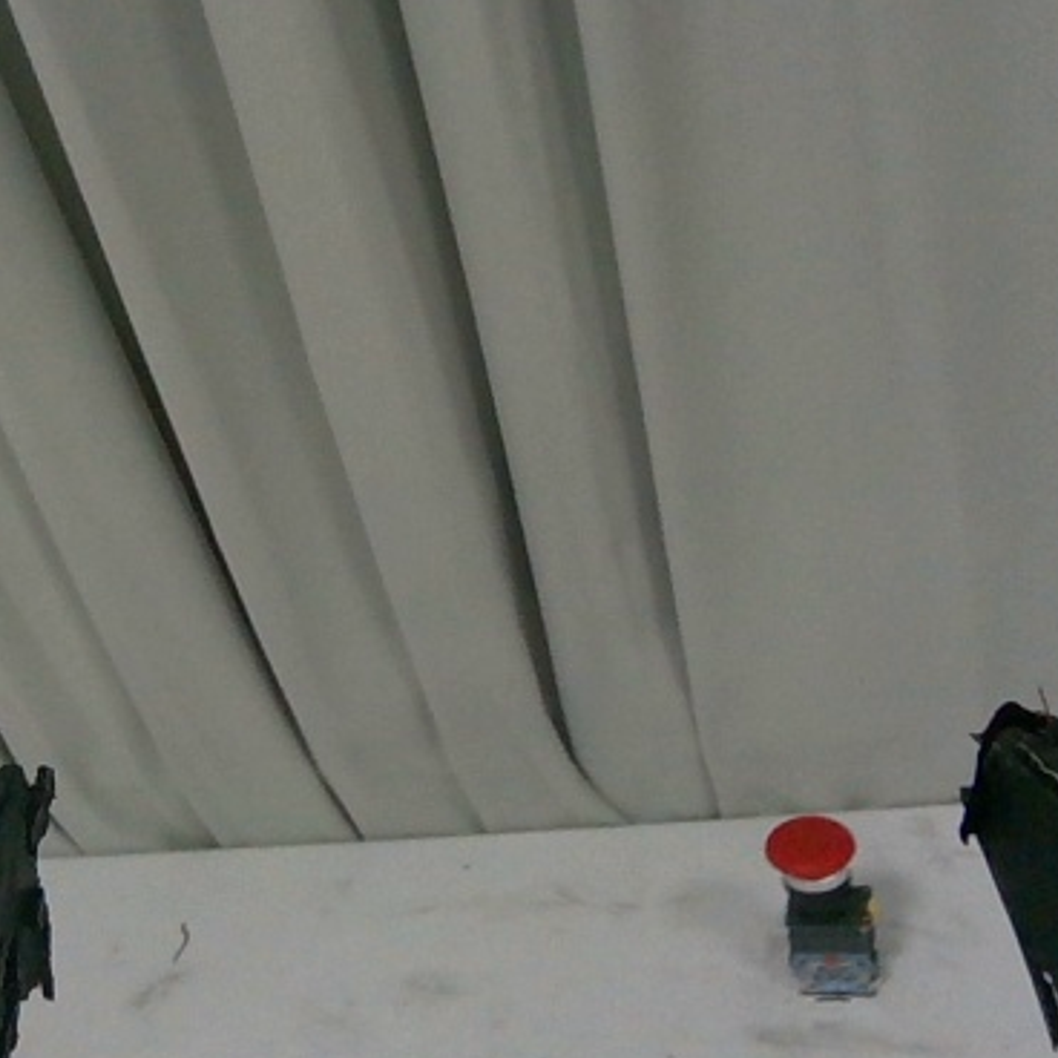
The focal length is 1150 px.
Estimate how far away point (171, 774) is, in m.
0.748
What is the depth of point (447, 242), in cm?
52.8
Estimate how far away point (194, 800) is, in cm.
75.5
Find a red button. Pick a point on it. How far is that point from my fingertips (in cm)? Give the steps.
Where the fingertips would meet: pixel (458, 771), depth ≈ 10.0 cm
Red button: pixel (809, 846), depth ≈ 50.1 cm
Ahead = object depth − fingertip depth = 50.1 − 10.0 = 40.1 cm
Right of the fingertips ≈ 18.6 cm
Down from the fingertips ≈ 12.4 cm
Straight-line distance = √(ahead² + right² + down²) = √(40.1² + 18.6² + 12.4²) = 45.9 cm
